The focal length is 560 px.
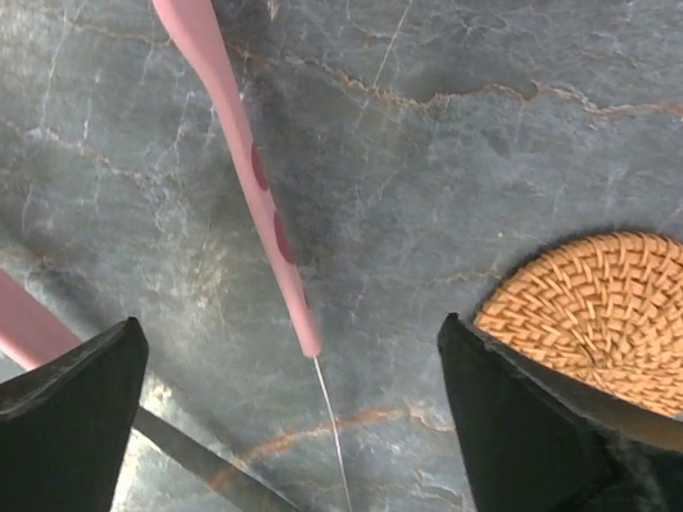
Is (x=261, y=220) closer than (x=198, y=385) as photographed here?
Yes

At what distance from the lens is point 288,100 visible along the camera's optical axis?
15.3 cm

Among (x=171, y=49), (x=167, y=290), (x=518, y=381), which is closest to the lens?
(x=518, y=381)

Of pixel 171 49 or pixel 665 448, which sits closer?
pixel 665 448

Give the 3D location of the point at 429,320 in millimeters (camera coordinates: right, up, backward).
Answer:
(30, -22, -193)

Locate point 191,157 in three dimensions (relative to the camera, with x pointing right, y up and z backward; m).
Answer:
(-0.043, 0.028, -0.156)

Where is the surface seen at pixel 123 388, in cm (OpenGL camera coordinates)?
(-5.2, -3.1, -12.7)

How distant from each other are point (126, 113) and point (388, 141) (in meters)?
0.074

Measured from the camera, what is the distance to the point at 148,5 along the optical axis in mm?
138

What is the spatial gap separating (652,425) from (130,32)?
14.1 cm

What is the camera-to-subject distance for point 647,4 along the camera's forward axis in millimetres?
157

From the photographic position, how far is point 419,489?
23.0 centimetres

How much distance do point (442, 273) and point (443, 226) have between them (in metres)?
0.017

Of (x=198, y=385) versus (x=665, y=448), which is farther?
(x=198, y=385)

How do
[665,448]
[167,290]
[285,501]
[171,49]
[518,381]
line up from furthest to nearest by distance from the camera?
[285,501] → [167,290] → [171,49] → [518,381] → [665,448]

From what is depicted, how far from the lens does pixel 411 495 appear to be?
0.231 metres

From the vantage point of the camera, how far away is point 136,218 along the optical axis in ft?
0.530

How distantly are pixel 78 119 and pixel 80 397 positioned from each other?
0.267 ft

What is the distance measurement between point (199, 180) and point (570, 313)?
13.0cm

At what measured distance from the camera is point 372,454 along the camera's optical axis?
218mm

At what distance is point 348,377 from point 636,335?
102 mm

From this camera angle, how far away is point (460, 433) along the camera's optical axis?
13.7 centimetres

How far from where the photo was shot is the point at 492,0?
5.91 inches
